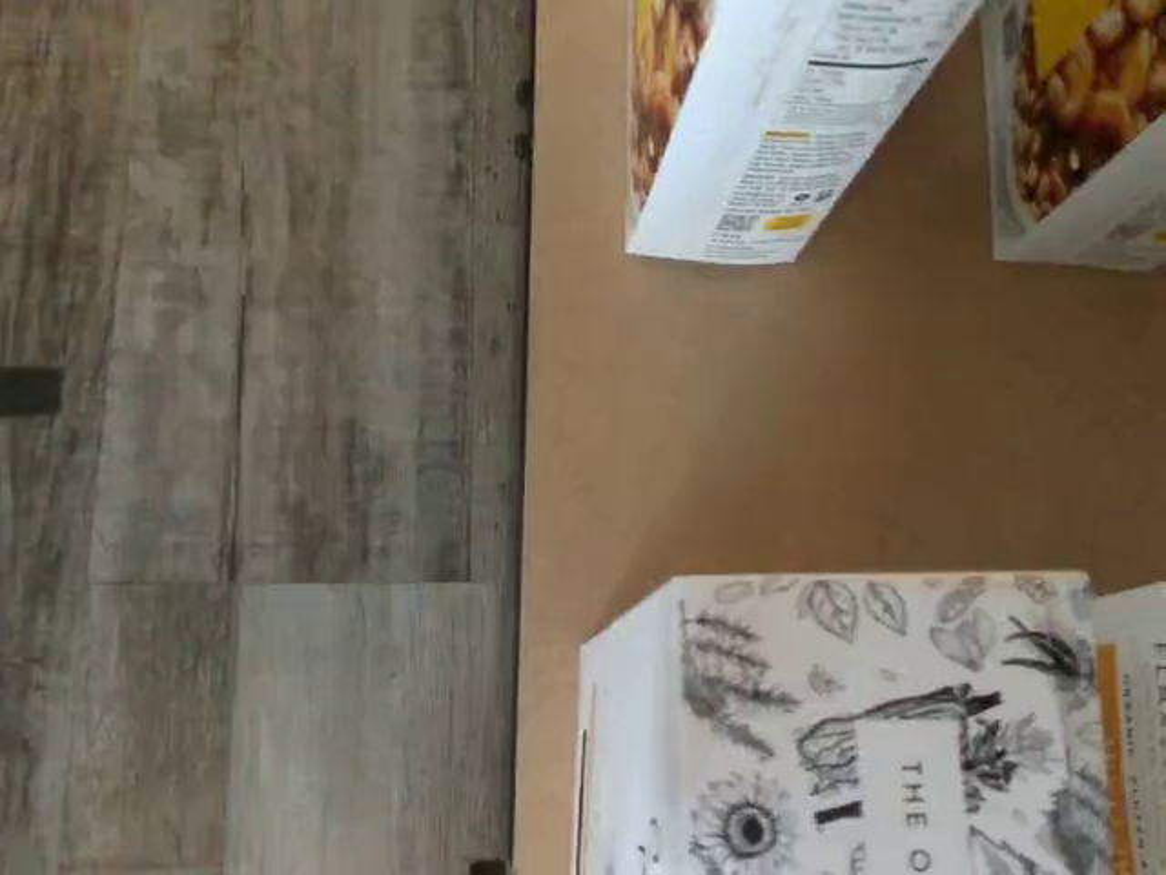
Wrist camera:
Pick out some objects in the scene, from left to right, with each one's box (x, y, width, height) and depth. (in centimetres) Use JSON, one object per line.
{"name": "white illustrated box", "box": [572, 572, 543, 303], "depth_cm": 15.6}
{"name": "white illustrated box", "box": [625, 0, 355, 264], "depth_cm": 27.9}
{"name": "white illustrated box", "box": [982, 0, 184, 270], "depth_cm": 32.6}

